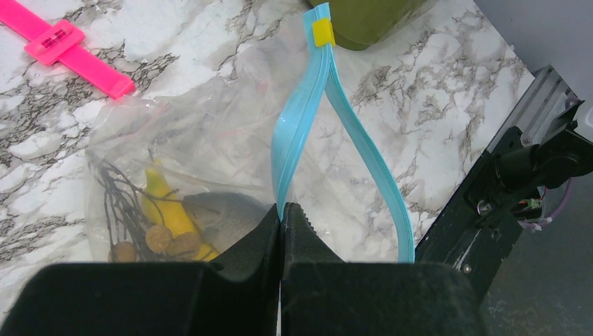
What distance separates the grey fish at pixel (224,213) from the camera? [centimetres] I'd estimate 31.4 cm.
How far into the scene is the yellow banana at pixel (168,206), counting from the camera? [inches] Around 12.0 in.
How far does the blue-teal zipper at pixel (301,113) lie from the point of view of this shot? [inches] 5.1 in, roughly.
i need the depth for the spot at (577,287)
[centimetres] About 49.4 cm from the camera.
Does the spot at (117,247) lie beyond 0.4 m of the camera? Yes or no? No
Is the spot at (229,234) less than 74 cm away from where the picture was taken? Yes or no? Yes
